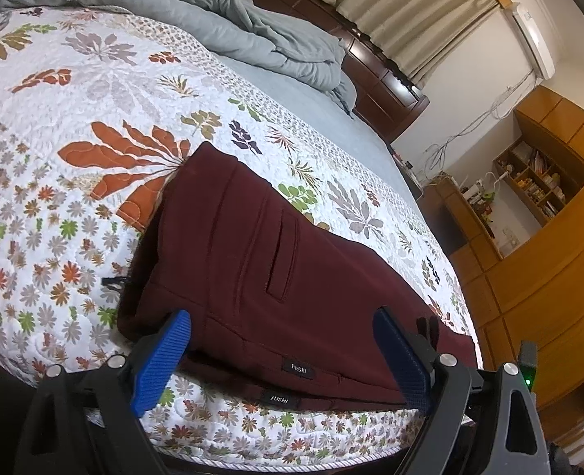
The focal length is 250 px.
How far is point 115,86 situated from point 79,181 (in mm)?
175

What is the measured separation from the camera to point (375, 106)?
1769 mm

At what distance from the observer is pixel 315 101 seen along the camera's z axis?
1039mm

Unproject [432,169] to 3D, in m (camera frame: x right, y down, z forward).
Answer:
(1.458, -0.695, 2.241)

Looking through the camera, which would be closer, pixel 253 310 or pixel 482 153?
pixel 253 310

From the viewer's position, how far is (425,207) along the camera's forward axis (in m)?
2.28

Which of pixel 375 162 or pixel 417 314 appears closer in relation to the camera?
pixel 417 314

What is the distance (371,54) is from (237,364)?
214.7 centimetres

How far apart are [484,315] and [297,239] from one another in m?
1.81

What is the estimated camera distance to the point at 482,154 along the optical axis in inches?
80.60

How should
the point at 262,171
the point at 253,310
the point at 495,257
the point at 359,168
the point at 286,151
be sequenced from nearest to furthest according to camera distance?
the point at 253,310 → the point at 262,171 → the point at 286,151 → the point at 359,168 → the point at 495,257

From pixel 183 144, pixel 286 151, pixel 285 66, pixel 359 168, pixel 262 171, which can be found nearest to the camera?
pixel 183 144

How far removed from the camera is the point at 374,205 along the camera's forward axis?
1.978ft

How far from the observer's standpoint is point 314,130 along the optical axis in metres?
0.73

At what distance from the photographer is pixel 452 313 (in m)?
0.57

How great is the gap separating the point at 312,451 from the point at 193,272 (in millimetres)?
189

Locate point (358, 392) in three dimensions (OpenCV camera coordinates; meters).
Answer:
(0.063, 0.143, 0.195)

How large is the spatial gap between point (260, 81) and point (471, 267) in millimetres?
1905

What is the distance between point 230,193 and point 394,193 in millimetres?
790

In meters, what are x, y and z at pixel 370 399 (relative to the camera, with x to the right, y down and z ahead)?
(0.079, 0.160, 0.202)

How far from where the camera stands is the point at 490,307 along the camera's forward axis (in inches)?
51.44

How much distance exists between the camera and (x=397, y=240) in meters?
0.57
